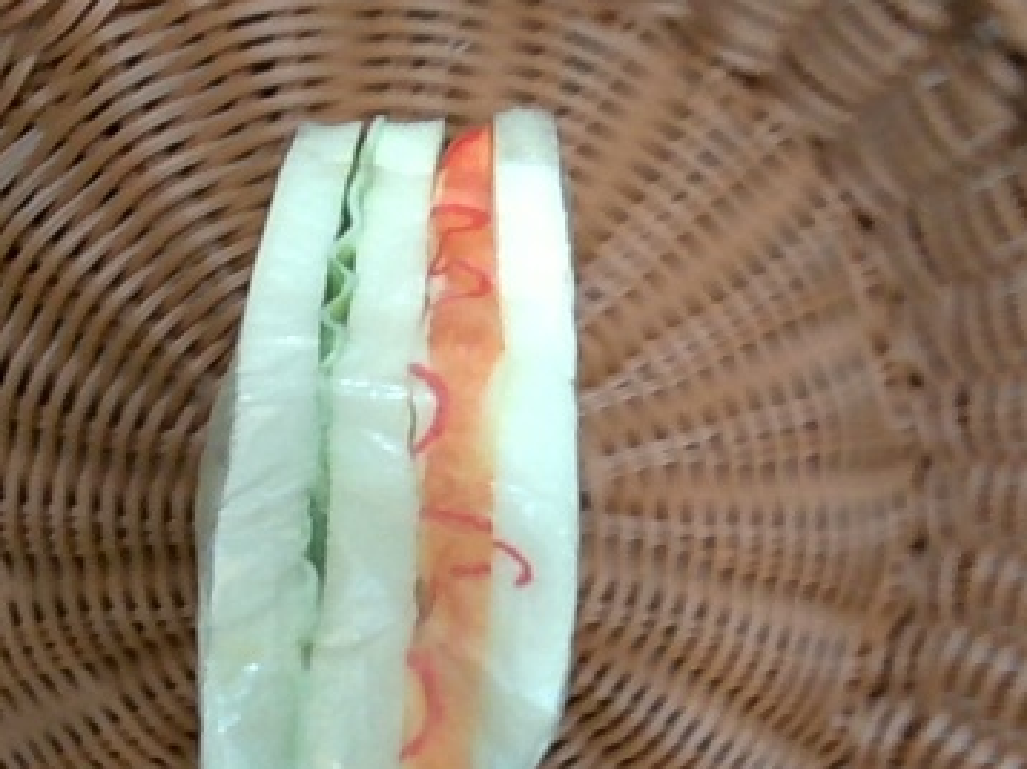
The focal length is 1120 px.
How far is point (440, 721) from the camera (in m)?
0.132
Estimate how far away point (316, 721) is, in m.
0.130
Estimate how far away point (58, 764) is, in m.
0.237
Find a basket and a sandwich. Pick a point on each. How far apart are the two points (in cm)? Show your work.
Basket: pixel (907, 328), depth ≈ 22.3 cm
Sandwich: pixel (394, 618), depth ≈ 13.3 cm
Difference in the image plane ≈ 10.8 cm
Depth difference = 22.3 − 13.3 = 9.0 cm
Distance = √(difference in the image plane² + depth difference²) = √(10.8² + 9.0²) = 14.1 cm
